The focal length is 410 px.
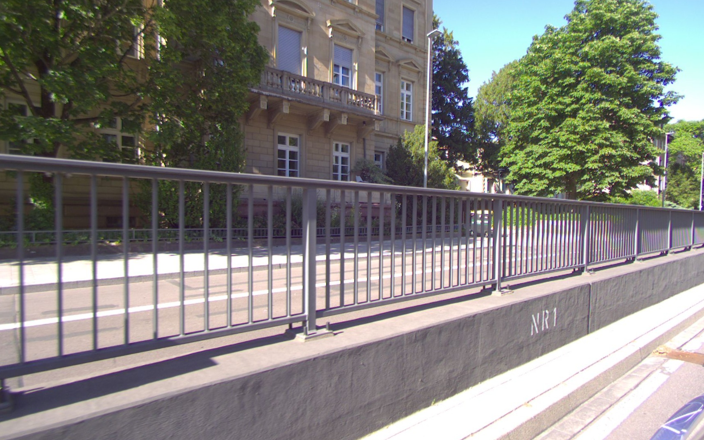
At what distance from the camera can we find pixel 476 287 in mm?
7459

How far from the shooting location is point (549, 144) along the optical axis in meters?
25.3

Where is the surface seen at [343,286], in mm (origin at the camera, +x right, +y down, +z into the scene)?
(-152, 1161, 7384)

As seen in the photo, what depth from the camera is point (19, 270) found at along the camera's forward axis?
24.7ft

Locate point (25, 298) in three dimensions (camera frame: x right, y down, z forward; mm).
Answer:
(-4795, 1113, 5927)

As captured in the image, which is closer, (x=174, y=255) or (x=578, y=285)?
(x=578, y=285)

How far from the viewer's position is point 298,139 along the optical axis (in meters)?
17.7

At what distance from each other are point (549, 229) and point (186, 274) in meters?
6.62

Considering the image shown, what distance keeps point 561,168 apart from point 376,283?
20.6 metres

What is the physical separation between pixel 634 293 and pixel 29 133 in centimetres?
1175

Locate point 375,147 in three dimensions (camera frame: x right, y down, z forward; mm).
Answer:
(1268, -3740, 21932)

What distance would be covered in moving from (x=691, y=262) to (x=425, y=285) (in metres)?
5.94

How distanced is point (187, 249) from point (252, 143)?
14559 mm

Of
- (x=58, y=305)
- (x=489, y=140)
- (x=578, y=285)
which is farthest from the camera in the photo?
(x=489, y=140)

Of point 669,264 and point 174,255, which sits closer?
point 669,264

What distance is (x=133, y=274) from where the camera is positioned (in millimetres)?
7535

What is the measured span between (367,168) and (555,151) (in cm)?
1284

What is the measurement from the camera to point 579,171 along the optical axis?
1035 inches

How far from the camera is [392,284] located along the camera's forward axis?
7.69m

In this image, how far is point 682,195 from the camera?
55.2 metres

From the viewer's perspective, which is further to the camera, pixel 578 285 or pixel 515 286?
pixel 515 286

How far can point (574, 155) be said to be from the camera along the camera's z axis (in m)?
24.8

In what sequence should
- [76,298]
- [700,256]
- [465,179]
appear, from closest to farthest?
[76,298] → [700,256] → [465,179]
